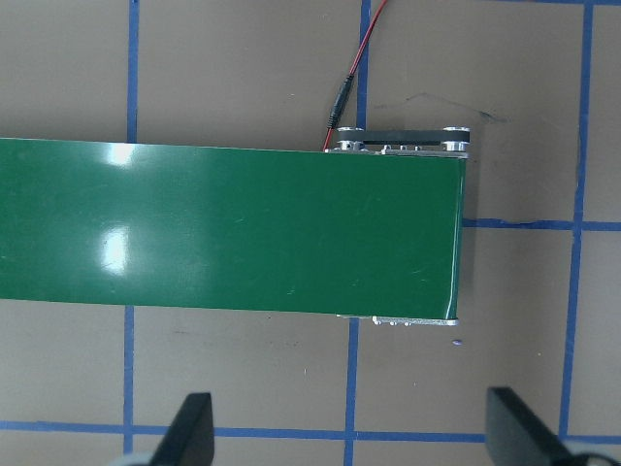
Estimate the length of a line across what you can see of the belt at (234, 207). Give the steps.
True size: about 14.8 cm
Edge pixels: (234, 149), (234, 309)
Size in the image = 309 - 149 = 160 px
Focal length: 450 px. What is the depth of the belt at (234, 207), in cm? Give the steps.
Distance from the camera = focal length * true size / size in the image = 450 * 14.8 / 160 = 41.6 cm
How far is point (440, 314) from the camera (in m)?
0.42
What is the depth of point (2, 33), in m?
0.47
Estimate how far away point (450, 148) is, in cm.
41.2
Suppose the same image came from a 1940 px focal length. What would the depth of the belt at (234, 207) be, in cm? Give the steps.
Distance from the camera = focal length * true size / size in the image = 1940 * 14.8 / 160 = 179.4 cm
